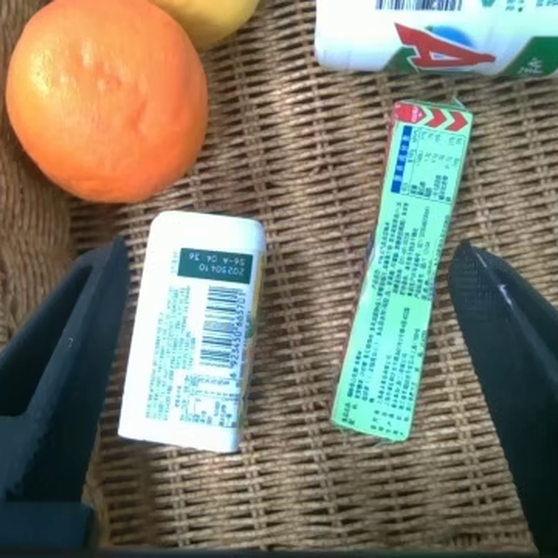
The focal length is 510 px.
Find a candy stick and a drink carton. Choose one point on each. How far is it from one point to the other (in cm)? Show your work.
Candy stick: at (400, 267), depth ≈ 18.8 cm
Drink carton: at (196, 329), depth ≈ 17.0 cm
Gap in the image plane ≈ 7.7 cm
Depth gap = 18.8 - 17.0 = 1.8 cm
Total distance = √(gap in the image plane² + depth gap²) = √(7.7² + 1.8²) = 7.9 cm
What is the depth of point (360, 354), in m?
0.186
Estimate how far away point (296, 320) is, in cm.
21.3
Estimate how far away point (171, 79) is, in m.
0.164
